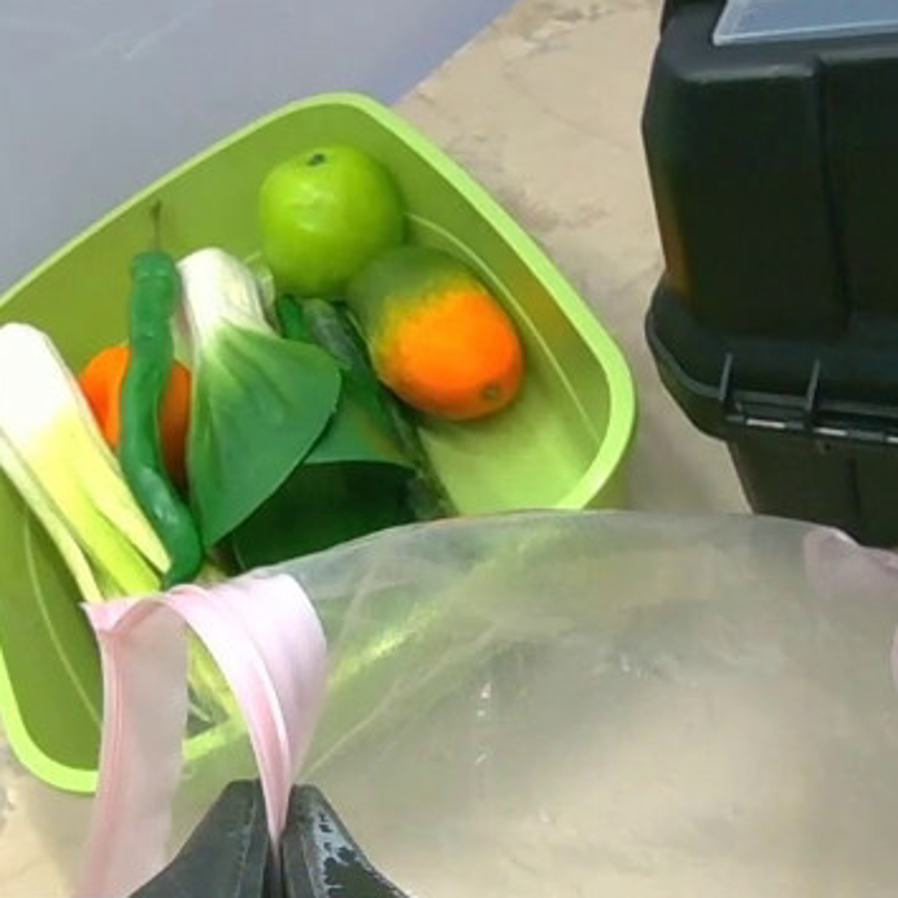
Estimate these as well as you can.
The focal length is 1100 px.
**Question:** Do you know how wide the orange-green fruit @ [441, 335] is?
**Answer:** approx. 0.061m

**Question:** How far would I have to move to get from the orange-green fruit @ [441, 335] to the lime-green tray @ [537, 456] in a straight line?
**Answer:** approx. 0.069m

